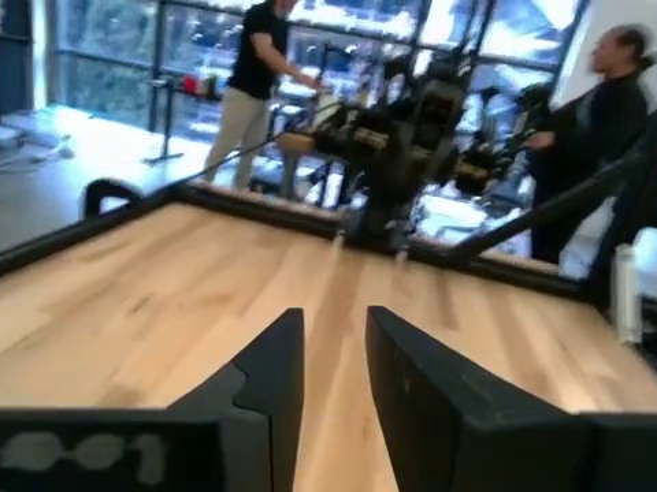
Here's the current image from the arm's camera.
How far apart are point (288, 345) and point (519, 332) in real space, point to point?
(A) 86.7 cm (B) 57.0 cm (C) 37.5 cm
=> (B) 57.0 cm
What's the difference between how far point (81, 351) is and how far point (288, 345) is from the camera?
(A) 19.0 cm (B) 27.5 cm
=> (B) 27.5 cm
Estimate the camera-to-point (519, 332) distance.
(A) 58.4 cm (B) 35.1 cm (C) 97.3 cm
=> (A) 58.4 cm
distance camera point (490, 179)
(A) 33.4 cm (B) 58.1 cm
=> (B) 58.1 cm
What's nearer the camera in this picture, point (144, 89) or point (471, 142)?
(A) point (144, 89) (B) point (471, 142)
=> (B) point (471, 142)
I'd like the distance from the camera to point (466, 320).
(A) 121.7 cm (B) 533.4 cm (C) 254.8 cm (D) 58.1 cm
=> (D) 58.1 cm
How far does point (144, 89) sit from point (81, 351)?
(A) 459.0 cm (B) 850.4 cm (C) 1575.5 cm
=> (A) 459.0 cm
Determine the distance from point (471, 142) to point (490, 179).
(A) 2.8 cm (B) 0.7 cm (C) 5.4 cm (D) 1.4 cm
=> (C) 5.4 cm
